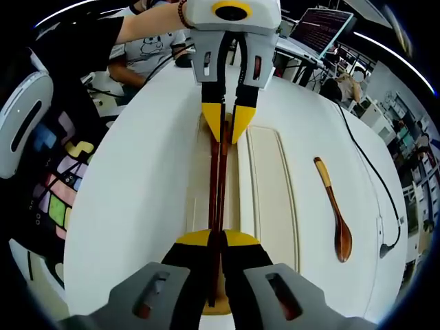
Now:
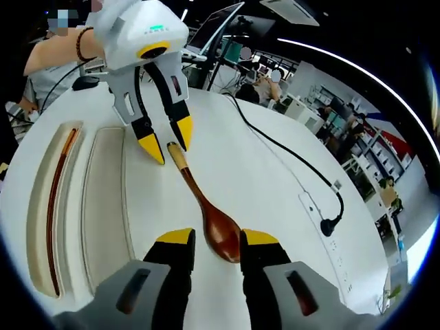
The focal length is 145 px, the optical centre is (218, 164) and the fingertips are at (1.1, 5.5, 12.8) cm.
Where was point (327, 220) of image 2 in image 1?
[385, 245]
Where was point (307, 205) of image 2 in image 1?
[379, 229]
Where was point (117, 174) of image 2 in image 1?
[282, 175]
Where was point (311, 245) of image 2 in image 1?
[368, 262]
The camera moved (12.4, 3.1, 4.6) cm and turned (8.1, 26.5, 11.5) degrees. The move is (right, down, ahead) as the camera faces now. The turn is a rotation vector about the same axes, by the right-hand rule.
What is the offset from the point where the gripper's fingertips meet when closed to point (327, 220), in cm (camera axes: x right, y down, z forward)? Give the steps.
Same point in image 1: (385, 245)
Lens distortion: too large to triangulate
Depth by eye ≈ 20.0 cm
Right of the camera ≈ 20.5 cm
Down from the camera ≈ 10.4 cm
From the fingertips = (right, down, depth) − fingertips = (20.5, 10.4, 20.0) − (1.1, 5.5, 12.8) = (19.4, 4.9, 7.2) cm
If I closed now, would that point be between the fingertips? no
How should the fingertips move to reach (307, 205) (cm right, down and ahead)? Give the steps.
Same point in image 1: (379, 229)
Lens distortion: too large to triangulate
Depth by eye ≈ 23.1 cm
Right of the camera ≈ 17.1 cm
Down from the camera ≈ 7.8 cm
From the fingertips = (right, down, depth) − fingertips = (17.1, 7.8, 23.1) − (1.1, 5.5, 12.8) = (16.0, 2.3, 10.3) cm
If I closed now, would that point be between the fingertips? no
